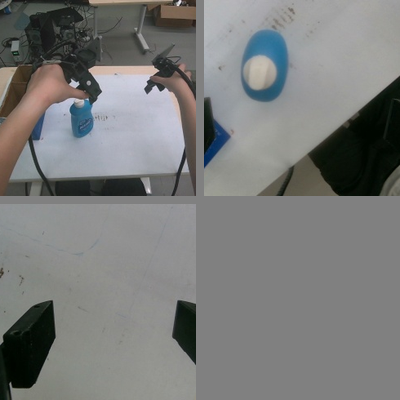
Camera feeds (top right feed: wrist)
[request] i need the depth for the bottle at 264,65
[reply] 16.9 centimeters
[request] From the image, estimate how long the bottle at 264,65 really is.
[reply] 8.3 centimeters
